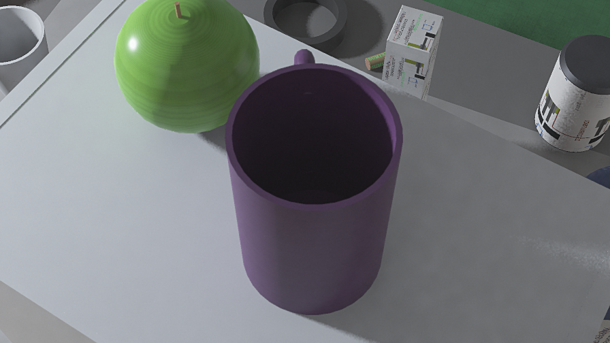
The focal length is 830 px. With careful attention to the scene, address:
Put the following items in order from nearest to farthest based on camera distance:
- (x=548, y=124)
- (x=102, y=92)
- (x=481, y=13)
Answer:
(x=102, y=92) → (x=548, y=124) → (x=481, y=13)

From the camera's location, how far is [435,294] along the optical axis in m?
0.440

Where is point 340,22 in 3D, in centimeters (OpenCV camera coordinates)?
(4.0, -16.9, 93.8)

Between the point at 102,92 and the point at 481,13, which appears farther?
the point at 481,13

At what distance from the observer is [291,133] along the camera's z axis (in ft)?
1.366

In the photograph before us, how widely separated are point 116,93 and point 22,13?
0.424 m

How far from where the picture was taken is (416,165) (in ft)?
1.581

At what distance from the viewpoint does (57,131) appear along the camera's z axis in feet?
1.621

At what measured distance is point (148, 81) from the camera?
1.440 ft

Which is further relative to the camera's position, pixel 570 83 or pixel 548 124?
pixel 548 124

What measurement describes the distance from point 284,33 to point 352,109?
554 millimetres

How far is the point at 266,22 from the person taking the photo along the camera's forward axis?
0.939 metres

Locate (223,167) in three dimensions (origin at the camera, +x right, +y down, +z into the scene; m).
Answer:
(-0.047, -0.002, 0.481)

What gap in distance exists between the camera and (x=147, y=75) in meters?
0.438

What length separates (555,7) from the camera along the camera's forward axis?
7.081 feet

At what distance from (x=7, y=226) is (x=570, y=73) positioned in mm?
550

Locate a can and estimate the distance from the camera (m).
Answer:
(577, 96), 0.798 m

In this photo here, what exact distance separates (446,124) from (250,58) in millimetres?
127

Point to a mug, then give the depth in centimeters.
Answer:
(314, 162), 44.3 centimeters

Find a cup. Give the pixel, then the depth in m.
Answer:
[18,43], 0.906 m
